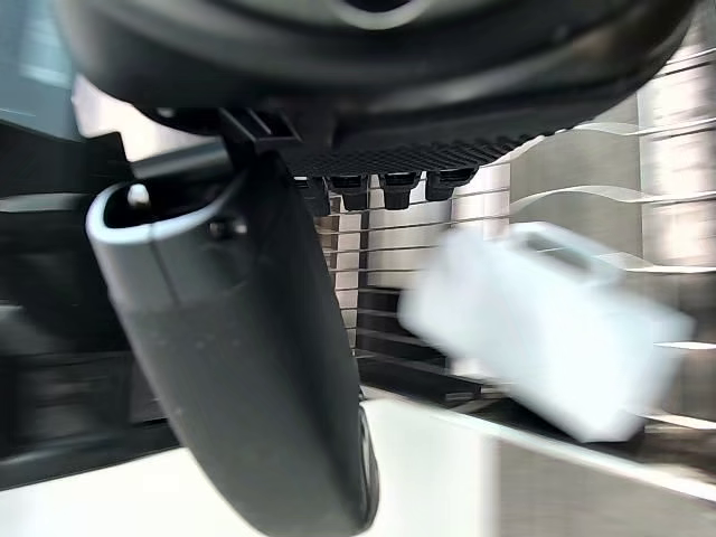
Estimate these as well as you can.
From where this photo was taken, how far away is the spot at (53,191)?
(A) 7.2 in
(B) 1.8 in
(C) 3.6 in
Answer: A
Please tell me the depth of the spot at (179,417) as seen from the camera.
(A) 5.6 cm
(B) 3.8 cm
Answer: A
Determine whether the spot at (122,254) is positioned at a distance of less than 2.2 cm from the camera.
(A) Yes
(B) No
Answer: B
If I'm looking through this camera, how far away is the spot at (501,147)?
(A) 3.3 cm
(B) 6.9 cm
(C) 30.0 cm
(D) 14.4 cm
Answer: B
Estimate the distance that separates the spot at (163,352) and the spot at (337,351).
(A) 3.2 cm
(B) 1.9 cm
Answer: A
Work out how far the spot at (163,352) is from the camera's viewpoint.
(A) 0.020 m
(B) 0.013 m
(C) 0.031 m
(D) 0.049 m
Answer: D
